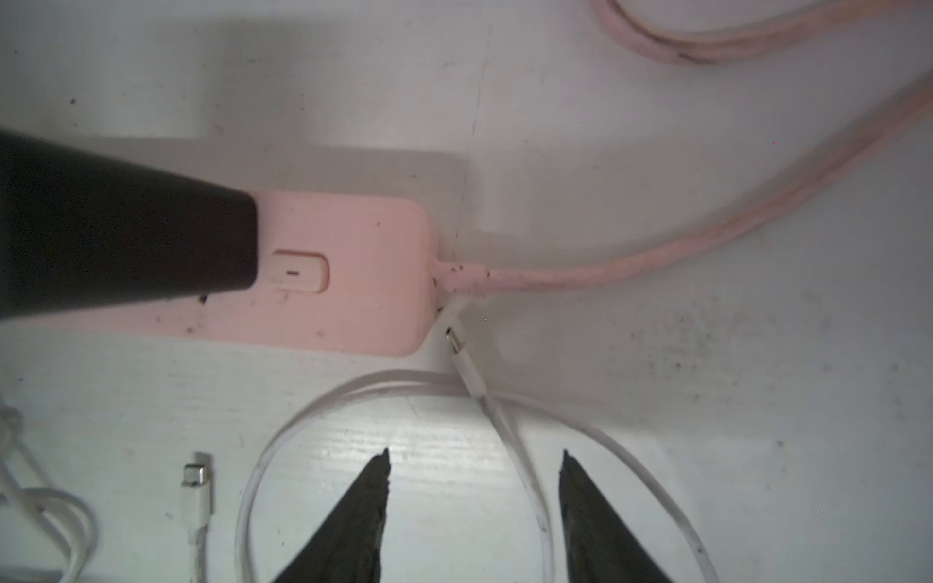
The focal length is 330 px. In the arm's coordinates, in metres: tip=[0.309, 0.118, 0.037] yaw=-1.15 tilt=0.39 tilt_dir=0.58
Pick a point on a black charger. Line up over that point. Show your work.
Black charger: pixel (126, 227)
Where the gripper would land: (477, 423)
Gap right in the picture ≈ -0.061 m
Gap up in the picture ≈ 0.064 m
Picture right, in the arm's axes = (cos(yaw), sin(yaw)) = (cos(-1.15), sin(-1.15)) = (0.408, -0.913)
Picture up, in the arm's axes = (-sin(yaw), cos(yaw)) = (0.913, 0.408)
Move = gap right · picture right + gap up · picture up = -0.061 · (0.408, -0.913) + 0.064 · (0.913, 0.408) = (0.034, 0.082) m
Target = tip + move = (0.309, 0.118) + (0.034, 0.082) = (0.343, 0.200) m
Distance to move = √(0.034² + 0.082²) = 0.089 m
Lined up to begin with (within 0.02 m)? 0.089 ≥ 0.02, so no
